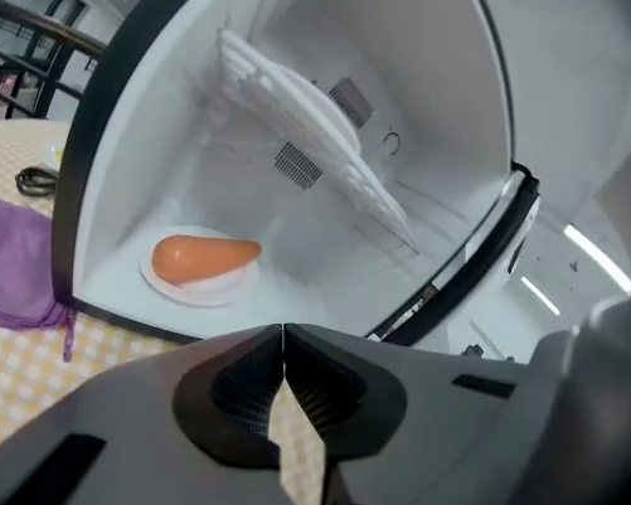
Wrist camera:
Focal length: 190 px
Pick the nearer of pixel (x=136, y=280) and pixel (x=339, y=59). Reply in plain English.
Pretty sure it's pixel (x=136, y=280).
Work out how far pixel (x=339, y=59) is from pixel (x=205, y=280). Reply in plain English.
Around 0.344 metres, point to point.
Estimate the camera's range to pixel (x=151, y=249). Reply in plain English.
Roughly 0.156 metres.
